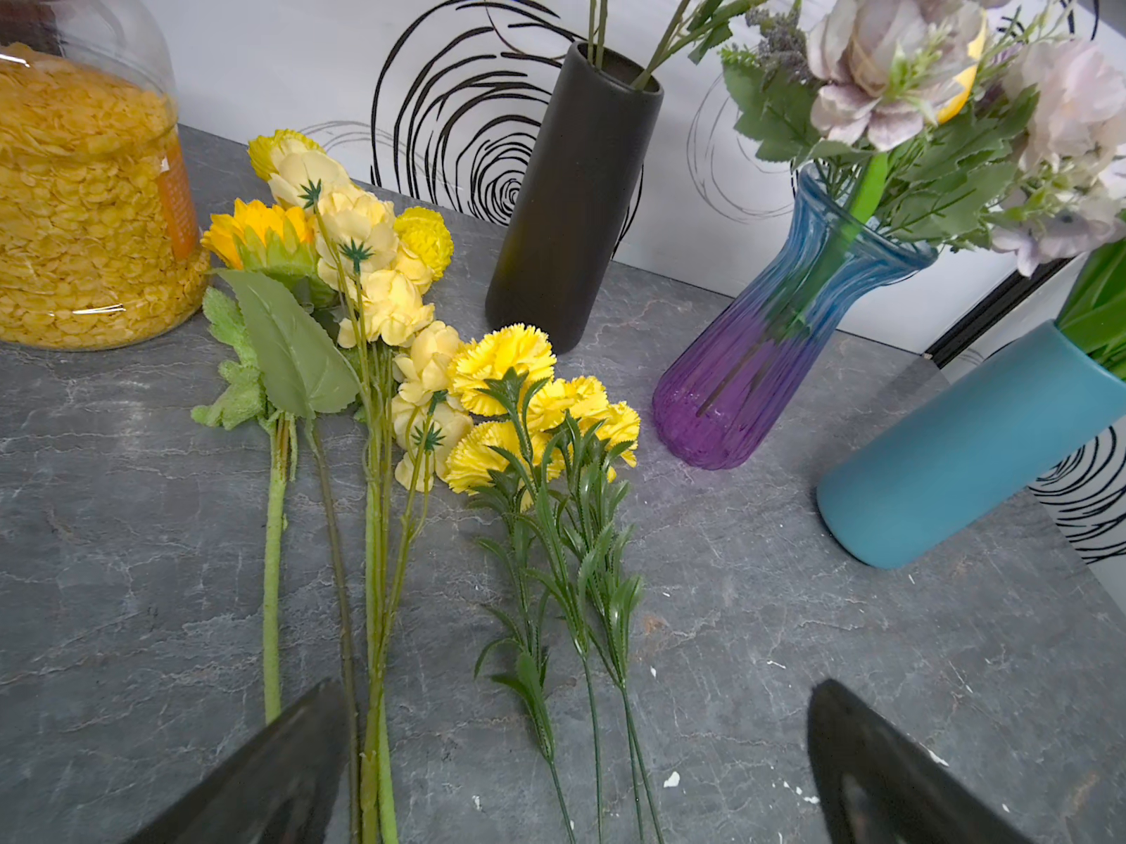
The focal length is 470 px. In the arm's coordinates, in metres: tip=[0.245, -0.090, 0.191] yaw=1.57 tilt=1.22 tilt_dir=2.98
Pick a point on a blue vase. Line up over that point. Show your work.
Blue vase: pixel (1023, 411)
Going straight down, the gripper lands at: (432, 795)
Error right in the picture ≈ 0.331 m
Error up in the picture ≈ 0.193 m
Picture right, in the arm's axes = (cos(yaw), sin(yaw)) = (cos(1.57), sin(1.57)) = (0.001, 1.000)
Picture up, in the arm's axes = (-sin(yaw), cos(yaw)) = (-1.000, 0.001)
Move = error right × picture right + error up × picture up = 0.331 × (0.001, 1.000) + 0.193 × (-1.000, 0.001) = (-0.193, 0.331) m
Goal = tip + move = (0.245, -0.090) + (-0.193, 0.331) = (0.052, 0.241) m
Distance to move = √((-0.193)² + 0.331²) = 0.383 m
Lined up before moving (within 0.02 m)? 0.383 ≥ 0.02, so no
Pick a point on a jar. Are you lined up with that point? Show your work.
Jar: pixel (57, 256)
Going straight down, the gripper lands at: (432, 795)
Error right in the picture ≈ -0.246 m
Error up in the picture ≈ 0.206 m
Picture right, in the arm's axes = (cos(yaw), sin(yaw)) = (cos(1.57), sin(1.57)) = (0.001, 1.000)
Picture up, in the arm's axes = (-sin(yaw), cos(yaw)) = (-1.000, 0.001)
Move = error right × picture right + error up × picture up = -0.246 × (0.001, 1.000) + 0.206 × (-1.000, 0.001) = (-0.206, -0.246) m
Goal = tip + move = (0.245, -0.090) + (-0.206, -0.246) = (0.039, -0.336) m
Distance to move = √((-0.206)² + (-0.246)²) = 0.321 m
Lined up (within 0.02 m)? 0.321 ≥ 0.02, so no
